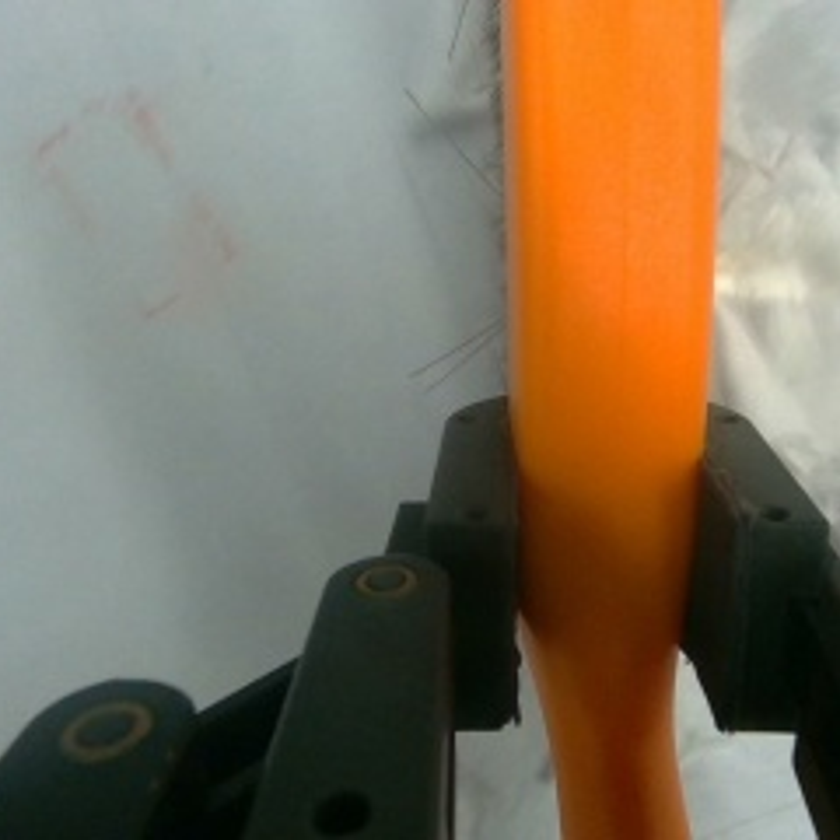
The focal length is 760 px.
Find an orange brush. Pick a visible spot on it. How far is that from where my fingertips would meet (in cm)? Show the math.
Where the fingertips would meet: pixel (583, 463), depth ≈ 11.2 cm
Orange brush: pixel (610, 61), depth ≈ 7.6 cm
Forward = object depth - fingertip depth = 7.6 - 11.2 = -3.6 cm
Right of the fingertips ≈ 0.0 cm
Down from the fingertips ≈ -4.3 cm
Total distance = √(forward² + right² + down²) = √((-3.6)² + 0.0² + (-4.3)²) = 5.6 cm
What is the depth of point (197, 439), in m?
0.159
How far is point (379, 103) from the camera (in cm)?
15.5
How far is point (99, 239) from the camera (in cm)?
15.8
